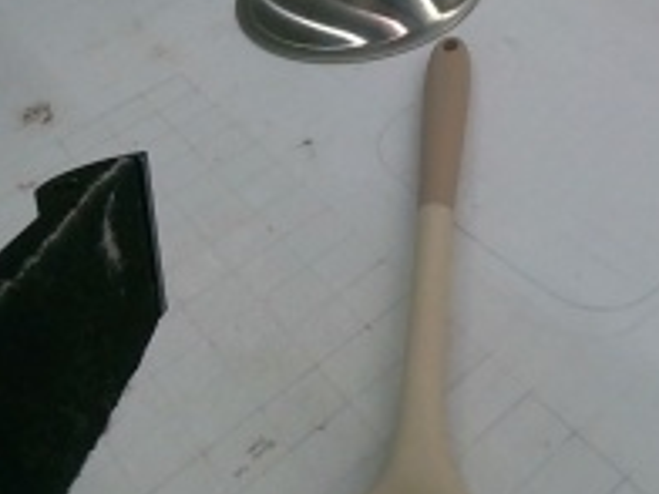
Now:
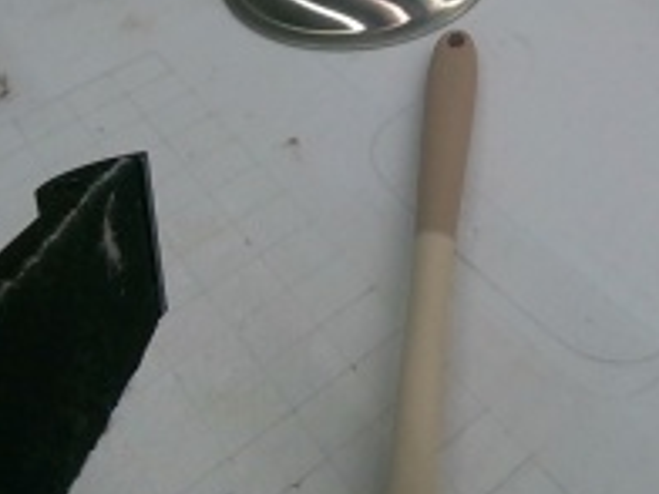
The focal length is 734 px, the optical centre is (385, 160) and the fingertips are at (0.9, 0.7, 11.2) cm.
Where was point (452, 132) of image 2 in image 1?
[448, 122]
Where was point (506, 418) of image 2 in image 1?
[506, 361]
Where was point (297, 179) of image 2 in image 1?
[312, 174]
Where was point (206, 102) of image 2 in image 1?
[229, 114]
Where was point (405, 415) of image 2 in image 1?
[414, 362]
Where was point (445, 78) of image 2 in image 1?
[441, 79]
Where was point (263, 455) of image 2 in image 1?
[291, 404]
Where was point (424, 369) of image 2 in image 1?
[430, 322]
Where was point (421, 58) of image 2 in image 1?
[420, 64]
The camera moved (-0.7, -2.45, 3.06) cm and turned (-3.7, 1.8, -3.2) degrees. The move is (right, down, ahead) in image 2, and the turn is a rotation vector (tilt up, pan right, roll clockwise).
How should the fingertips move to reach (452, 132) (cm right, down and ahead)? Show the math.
Match in image 1: (448, 122)
Lens distortion: small
With the camera's turn undone = (448, 122) rotated by (3.7, -1.8, 3.2) degrees = (428, 77)
Shift in y = 77 − 132 = -55 px
Pixels from centre = 77 − 160 = -83 px
Depth = (focal length × move down − pixels from centre × move ahead) / shift = (734 × (-2.45) − (-83) × 3.06) / (-55) = (-1798.3 − (-253.98)) / (-55) = -1544.32 / (-55) = 28.1 cm
Right of the camera = (x − centre x) × depth / focal length = (452 − 385) × 28.1 / 734 = 2.6 cm
Down from the camera = (y − centre y) × depth / focal length = (132 − 160) × 28.1 / 734 = -1.1 cm
Offset = (right, down, depth) − fingertips = (2.6, -1.1, 28.1) − (0.9, 0.7, 11.2) = (1.7, -1.8, 16.9) cm
If I closed now, would that point be between the fingertips? no
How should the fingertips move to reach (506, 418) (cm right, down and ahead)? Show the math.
Match in image 1: (506, 361)
Lens distortion: small
With the camera's turn undone = (506, 361) rotated by (3.7, -1.8, 3.2) degrees = (471, 316)
Shift in y = 316 − 418 = -102 px
Pixels from centre = 316 − 160 = 156 px
Depth = (focal length × move down − pixels from centre × move ahead) / shift = (734 × (-2.45) − 156 × 3.06) / (-102) = (-1798.3 − 477.36) / (-102) = -2275.66 / (-102) = 22.3 cm
Right of the camera = (x − centre x) × depth / focal length = (506 − 385) × 22.3 / 734 = 3.7 cm
Down from the camera = (y − centre y) × depth / focal length = (418 − 160) × 22.3 / 734 = 7.8 cm
Offset = (right, down, depth) − fingertips = (3.7, 7.8, 22.3) − (0.9, 0.7, 11.2) = (2.8, 7.1, 11.1) cm
If I closed now, would that point be between the fingertips? no
